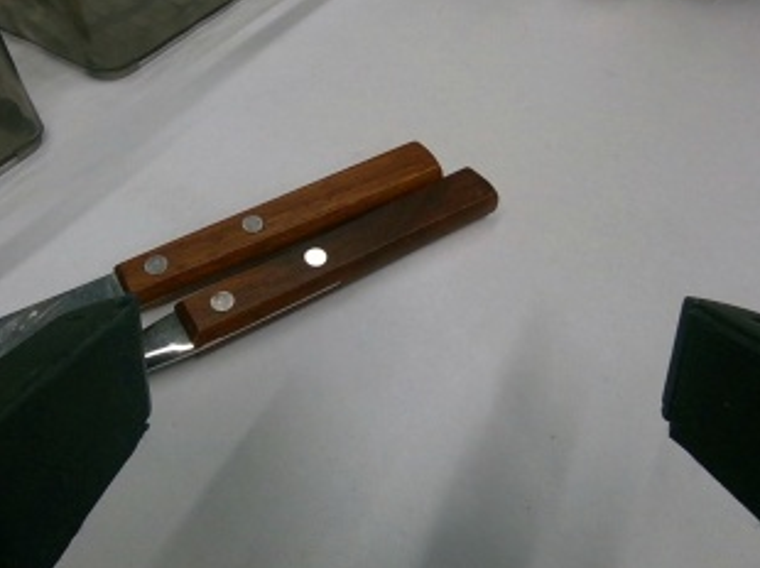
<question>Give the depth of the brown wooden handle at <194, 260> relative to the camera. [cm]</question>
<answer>13.7 centimetres.</answer>
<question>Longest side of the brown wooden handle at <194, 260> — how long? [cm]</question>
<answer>9.5 centimetres.</answer>
